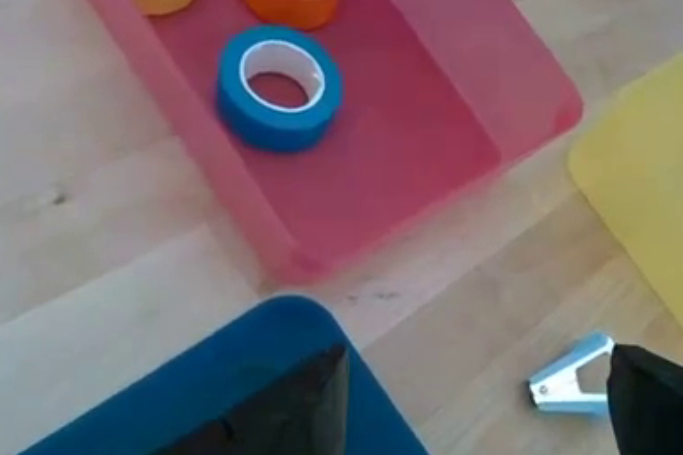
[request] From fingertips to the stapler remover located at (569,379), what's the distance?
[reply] 8.4 inches.
